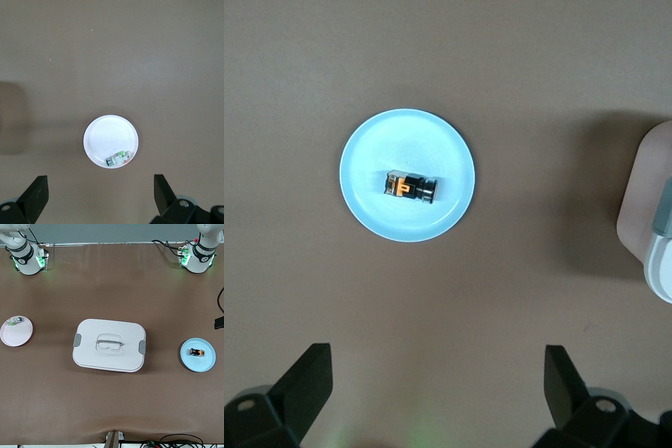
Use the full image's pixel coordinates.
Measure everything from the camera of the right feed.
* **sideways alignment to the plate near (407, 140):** Left by 6.4 cm.
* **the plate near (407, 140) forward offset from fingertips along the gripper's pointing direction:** 34.4 cm.
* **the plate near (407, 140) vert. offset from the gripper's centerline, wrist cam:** Up by 15.2 cm.
